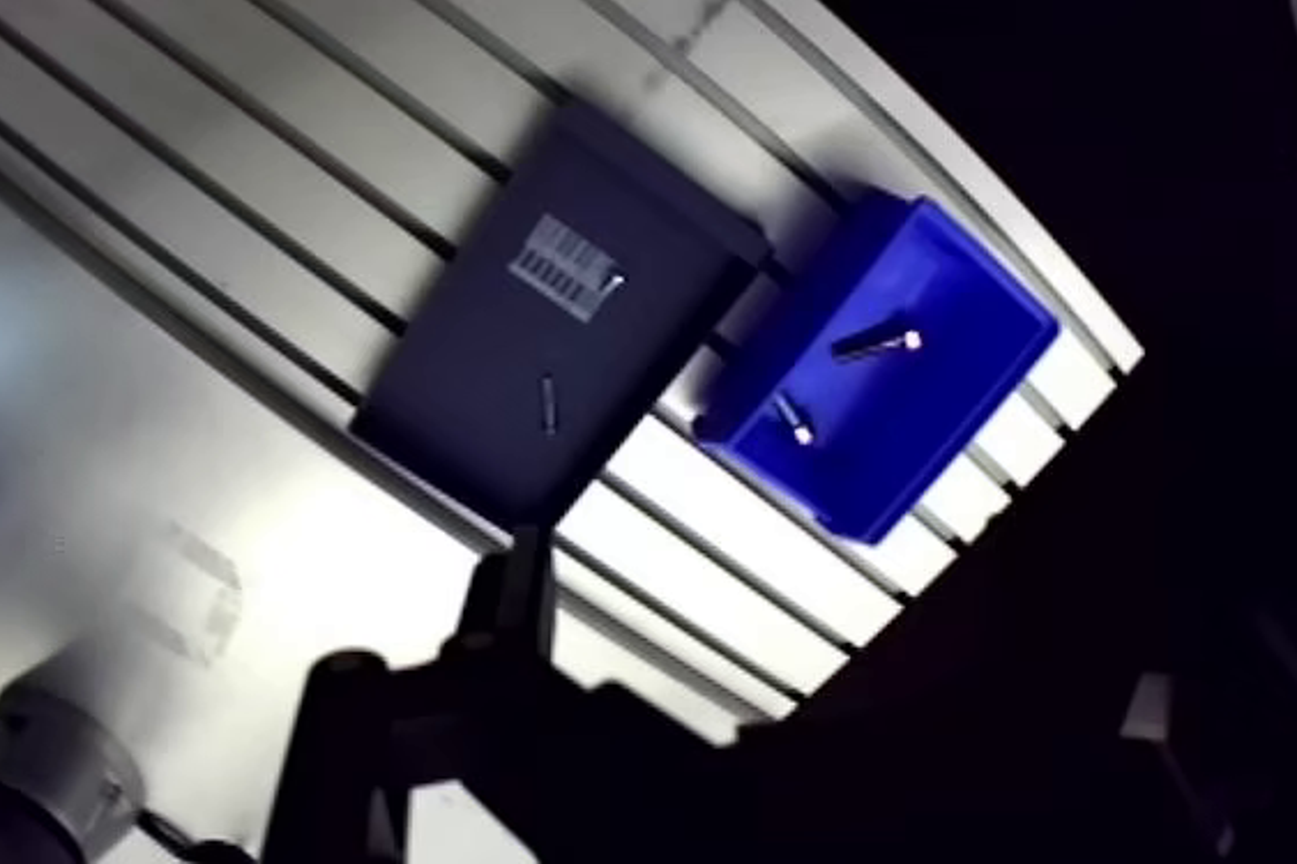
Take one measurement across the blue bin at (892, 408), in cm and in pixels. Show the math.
Real size ~ 11.8 cm
Edge pixels: (786, 298), (967, 441)
Size in pixels = sqrt((967 - 786)**2 + (441 - 298)**2) = 231 px
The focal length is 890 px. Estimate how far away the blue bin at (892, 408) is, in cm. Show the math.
Depth = focal length * real size / size in pixels = 890 * 11.8 / 231 = 45.5 cm
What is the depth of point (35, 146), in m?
0.412
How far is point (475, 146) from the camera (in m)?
0.436
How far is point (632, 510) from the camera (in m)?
0.513
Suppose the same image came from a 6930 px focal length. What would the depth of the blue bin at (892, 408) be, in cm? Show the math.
Depth = focal length * real size / size in pixels = 6930 * 11.8 / 231 = 354.0 cm
